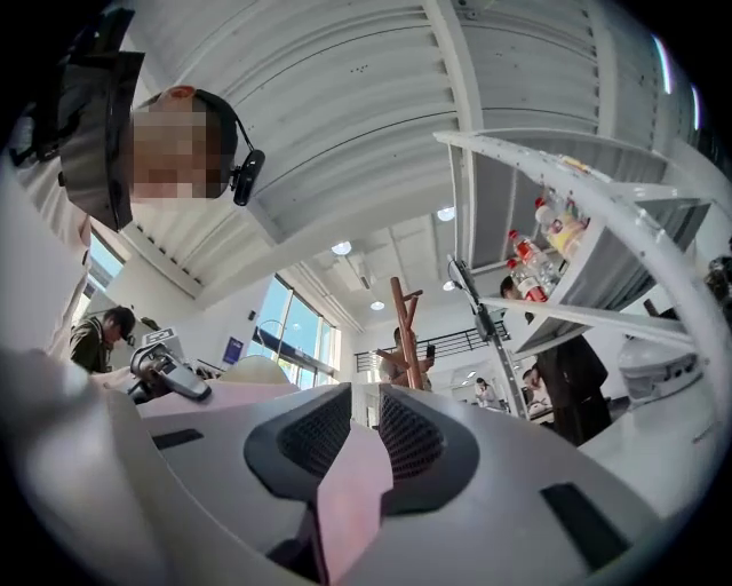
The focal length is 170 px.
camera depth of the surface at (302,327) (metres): 4.65
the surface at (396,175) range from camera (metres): 1.28
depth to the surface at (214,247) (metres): 1.63
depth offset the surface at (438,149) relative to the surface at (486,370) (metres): -3.30
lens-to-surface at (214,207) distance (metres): 1.28
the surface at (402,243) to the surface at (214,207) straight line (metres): 3.76
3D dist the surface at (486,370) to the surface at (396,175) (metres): 5.71
